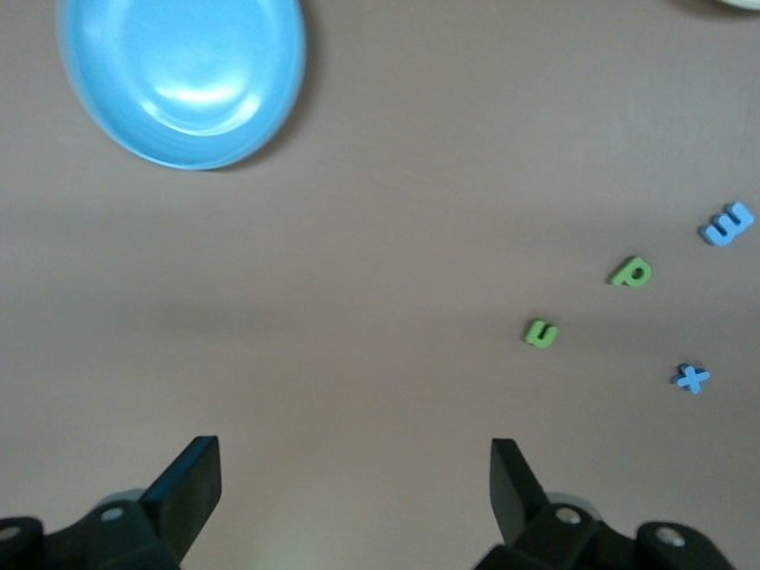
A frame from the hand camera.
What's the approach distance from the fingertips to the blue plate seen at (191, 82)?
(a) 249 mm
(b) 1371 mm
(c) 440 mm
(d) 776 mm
(a)

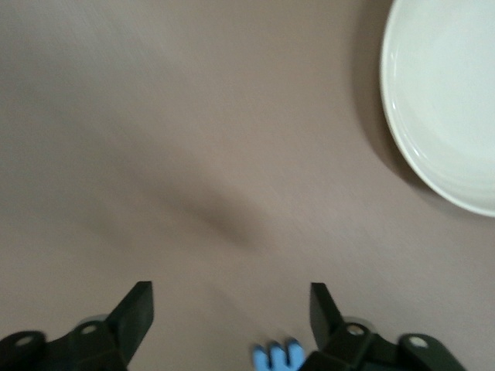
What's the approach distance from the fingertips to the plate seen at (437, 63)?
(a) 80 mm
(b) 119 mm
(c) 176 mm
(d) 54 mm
(d)

